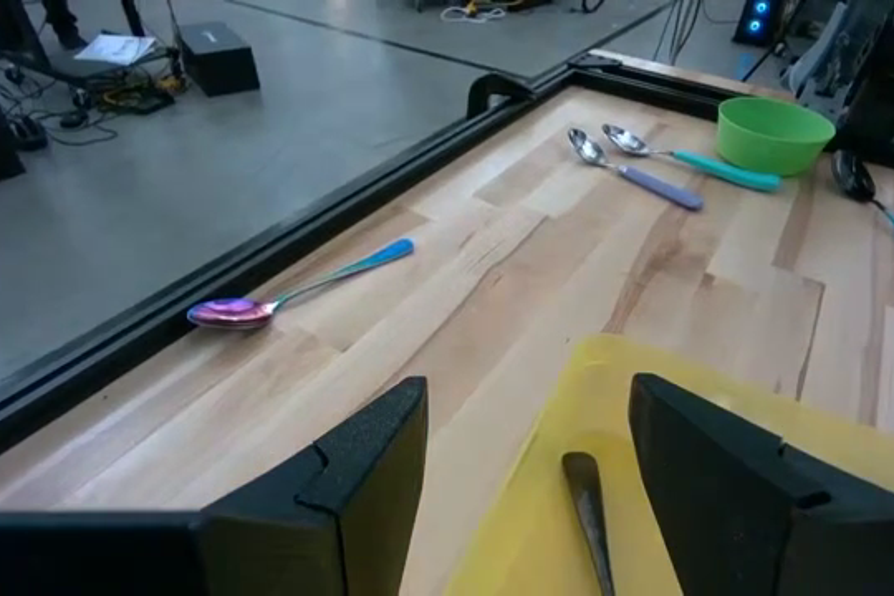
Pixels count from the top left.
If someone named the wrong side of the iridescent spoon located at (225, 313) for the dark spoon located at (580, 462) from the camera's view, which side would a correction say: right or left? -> Right
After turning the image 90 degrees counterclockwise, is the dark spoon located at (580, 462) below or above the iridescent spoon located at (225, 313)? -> Above
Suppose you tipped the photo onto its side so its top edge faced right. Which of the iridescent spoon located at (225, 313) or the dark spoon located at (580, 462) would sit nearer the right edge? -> The iridescent spoon
